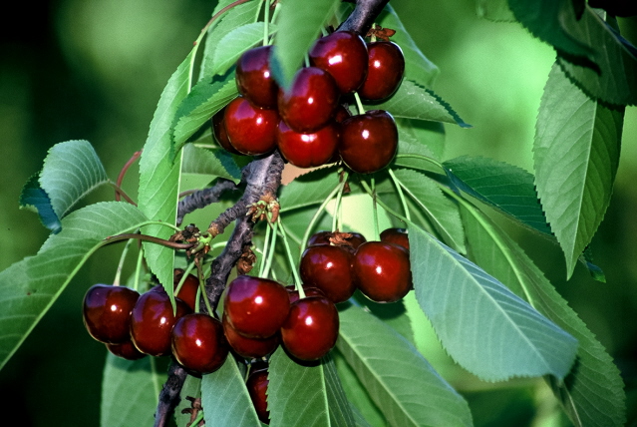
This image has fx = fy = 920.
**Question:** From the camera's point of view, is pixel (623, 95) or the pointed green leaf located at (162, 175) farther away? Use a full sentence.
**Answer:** Between pixel (623, 95) and the pointed green leaf located at (162, 175), the one that lies farther from the camera is the pointed green leaf located at (162, 175).

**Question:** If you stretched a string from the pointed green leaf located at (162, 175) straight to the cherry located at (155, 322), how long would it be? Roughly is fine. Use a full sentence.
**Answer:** The segment joining the pointed green leaf located at (162, 175) and the cherry located at (155, 322) has a length of 6 cm.

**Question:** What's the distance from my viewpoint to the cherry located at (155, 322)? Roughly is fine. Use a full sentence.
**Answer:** The camera depth at the cherry located at (155, 322) is 36 cm.

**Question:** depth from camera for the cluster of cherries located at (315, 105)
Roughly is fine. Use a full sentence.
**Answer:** The distance between the lens and the cluster of cherries located at (315, 105) is 34 cm.

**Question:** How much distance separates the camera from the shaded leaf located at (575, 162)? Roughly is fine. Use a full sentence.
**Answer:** The picture puts the shaded leaf located at (575, 162) at a depth of 36 cm.

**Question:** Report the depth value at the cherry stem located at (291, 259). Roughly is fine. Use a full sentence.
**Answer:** From the viewpoint of this photo, the cherry stem located at (291, 259) is 37 cm away.

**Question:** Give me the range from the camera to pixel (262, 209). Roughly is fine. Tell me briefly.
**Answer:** The camera depth at pixel (262, 209) is 37 cm.

